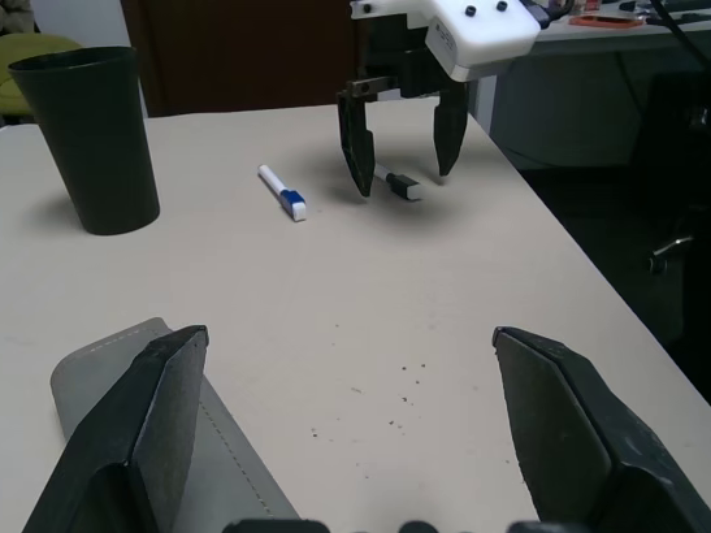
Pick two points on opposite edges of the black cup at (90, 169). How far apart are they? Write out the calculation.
Actual size ≈ 15.0 cm
Edge pixels: (70, 51), (101, 235)
Size in the image = √((101 − 70)² + (235 − 51)²) = 187 px
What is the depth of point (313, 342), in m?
0.274
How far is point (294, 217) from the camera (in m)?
0.398
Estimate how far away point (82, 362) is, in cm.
25.6
